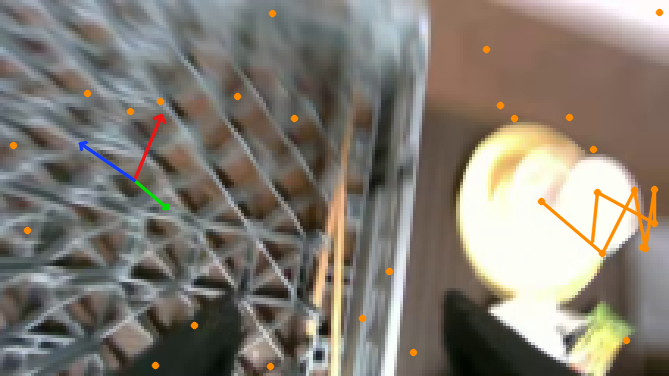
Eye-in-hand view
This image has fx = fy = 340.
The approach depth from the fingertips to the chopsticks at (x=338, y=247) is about 0.19 meters.
